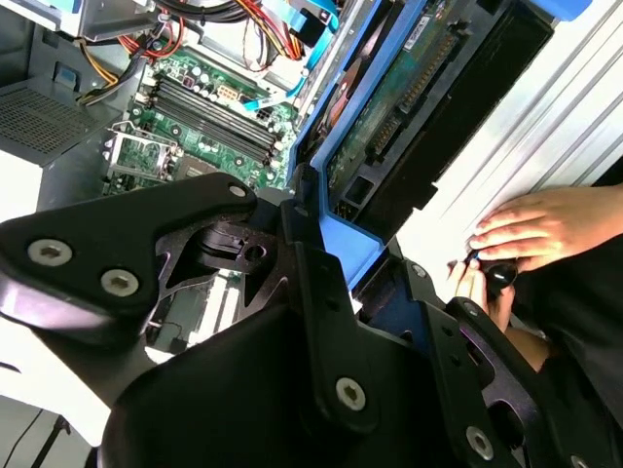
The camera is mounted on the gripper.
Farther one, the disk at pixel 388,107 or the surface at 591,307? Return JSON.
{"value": "surface at 591,307"}

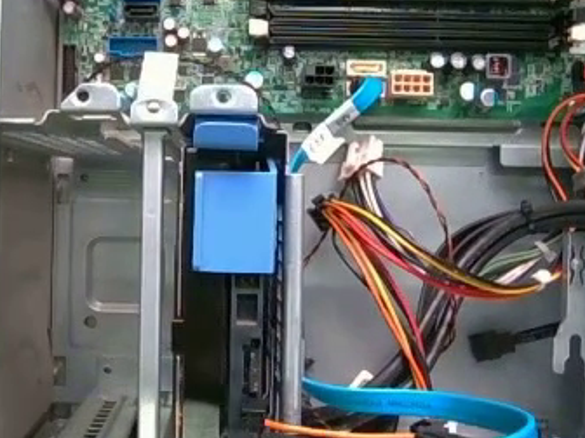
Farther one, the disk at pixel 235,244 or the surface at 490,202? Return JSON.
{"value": "surface at 490,202"}

